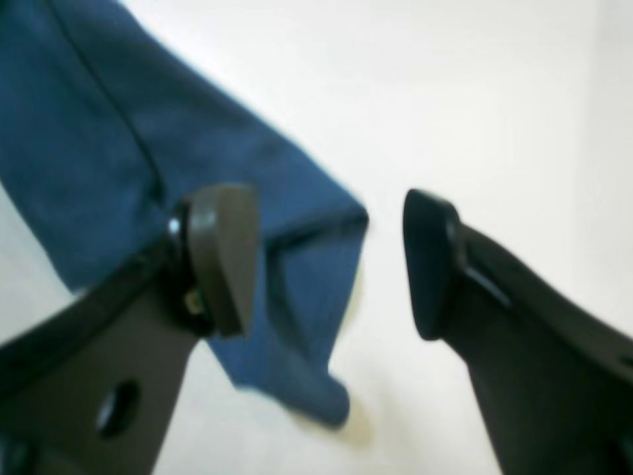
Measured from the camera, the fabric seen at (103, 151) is 218 mm away.
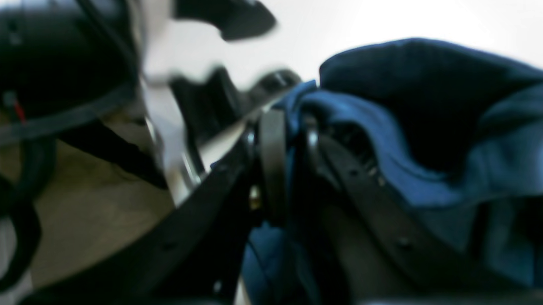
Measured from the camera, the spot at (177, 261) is 55 mm away.
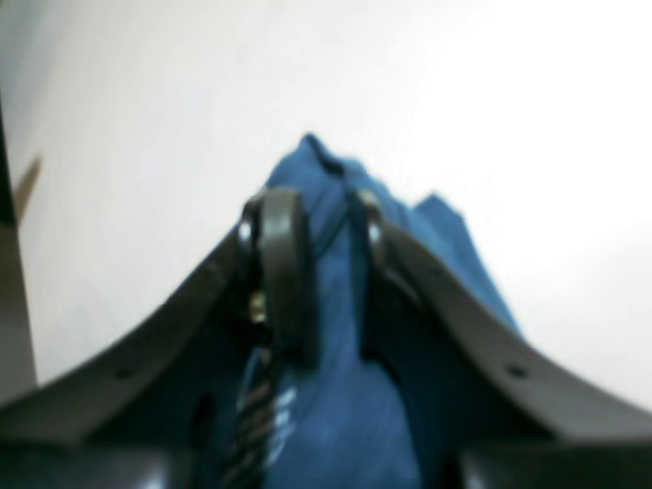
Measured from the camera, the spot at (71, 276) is 239 mm away.
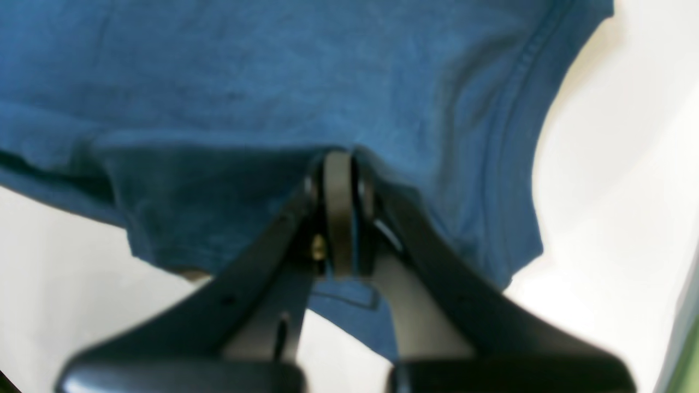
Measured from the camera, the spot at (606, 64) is 171 mm away.
